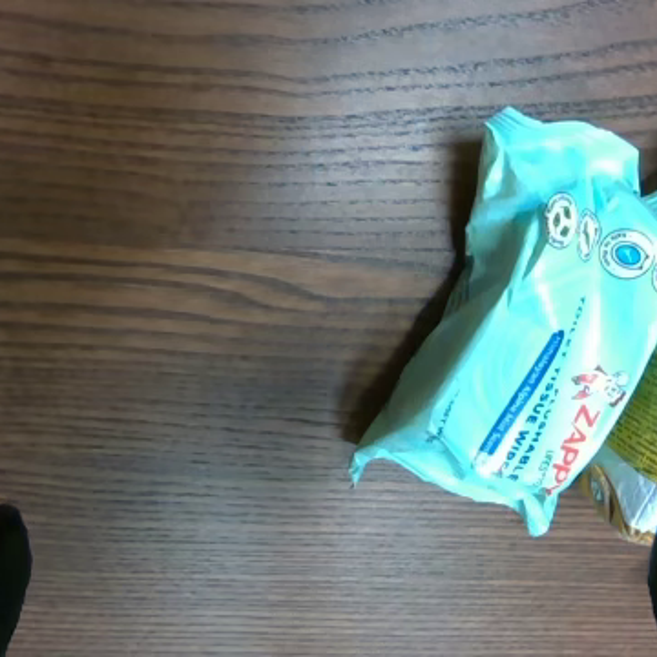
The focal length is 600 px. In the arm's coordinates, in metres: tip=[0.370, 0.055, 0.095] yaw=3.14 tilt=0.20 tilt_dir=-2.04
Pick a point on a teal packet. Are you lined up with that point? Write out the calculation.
Teal packet: at (584, 252)
Going straight down, the gripper lands at: (297, 345)
Offset right in the image ≈ 0.076 m
Offset up in the image ≈ 0.035 m
Image right, in the arm's axes = (cos(yaw), sin(yaw)) = (cos(3.14), sin(3.14)) = (-1.000, 0.002)
Image up, in the arm's axes = (-sin(yaw), cos(yaw)) = (-0.002, -1.000)
Move = offset right · image right + offset up · image up = 0.076 · (-1.000, 0.002) + 0.035 · (-0.002, -1.000) = (-0.076, -0.035) m
New position = tip + move = (0.370, 0.055) + (-0.076, -0.035) = (0.294, 0.020) m
Length of the move = √((-0.076)² + (-0.035)²) = 0.084 m
Lined up (within 0.02 m)? 0.084 ≥ 0.02, so no
